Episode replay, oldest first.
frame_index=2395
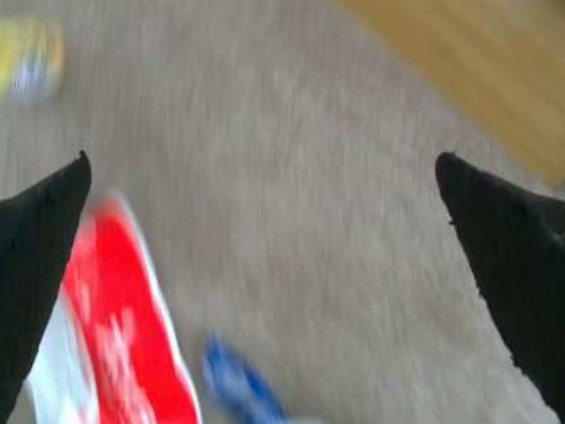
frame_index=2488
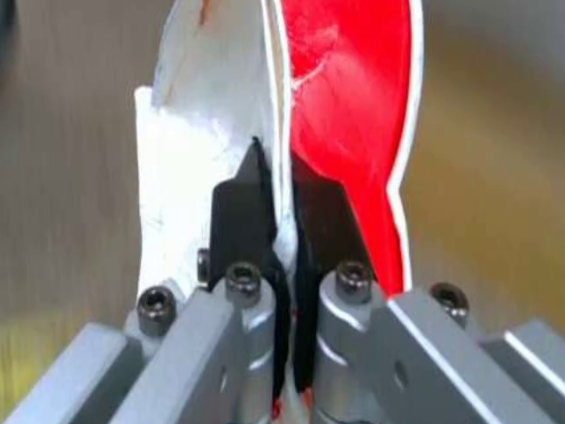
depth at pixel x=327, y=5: 15.9 cm
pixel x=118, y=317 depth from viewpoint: 41.7 cm
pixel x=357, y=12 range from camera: 16.3 cm
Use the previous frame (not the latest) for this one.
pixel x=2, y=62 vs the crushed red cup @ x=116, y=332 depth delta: 6.8 cm
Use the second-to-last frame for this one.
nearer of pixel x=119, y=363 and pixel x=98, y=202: pixel x=119, y=363
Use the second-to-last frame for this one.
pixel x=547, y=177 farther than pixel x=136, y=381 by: 35.1 cm
